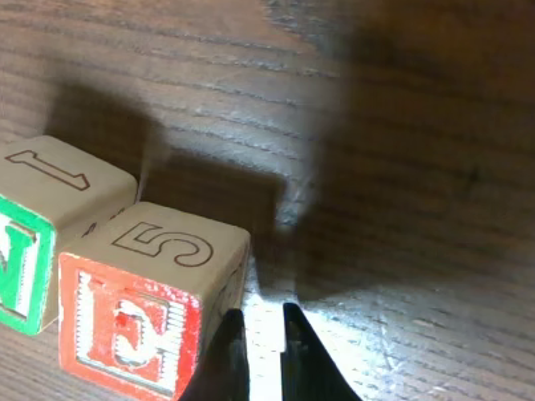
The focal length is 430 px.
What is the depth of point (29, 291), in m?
0.085
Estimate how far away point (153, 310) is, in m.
0.080
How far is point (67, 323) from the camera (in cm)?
8.7
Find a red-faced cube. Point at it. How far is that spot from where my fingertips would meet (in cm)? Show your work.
Where the fingertips would meet: pixel (249, 344), depth ≈ 9.5 cm
Red-faced cube: pixel (153, 272), depth ≈ 8.0 cm
Forward = object depth − fingertip depth = 8.0 − 9.5 = -1.5 cm
Right of the fingertips ≈ -1.8 cm
Down from the fingertips ≈ -1.9 cm
Distance = √(forward² + right² + down²) = √((-1.5)² + (-1.8)² + (-1.9)²) = 3.0 cm
